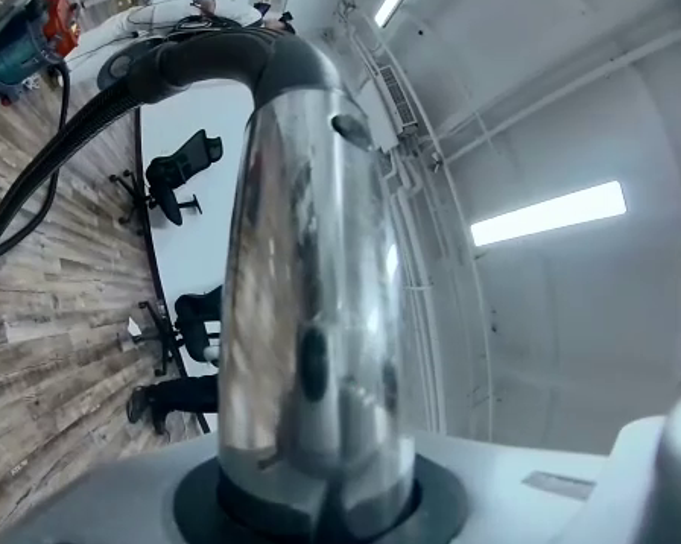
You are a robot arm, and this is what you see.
the point at (230, 169) vs the polished metal wand at pixel (307, 301), which is further away Answer: the point at (230, 169)
Which one is farther, camera-wise: the point at (154, 193) or the point at (420, 266)? Answer: the point at (420, 266)
Estimate depth: the point at (202, 173). Answer: approx. 2.21m
How distant is the polished metal wand at pixel (307, 301) from the point at (230, 169)? Answer: approx. 2.83m
Is the point at (143, 426) set back farther from the camera than the point at (421, 146)? True or false? Answer: false
Let me know the depth of the point at (473, 119). Answer: approx. 2.07m
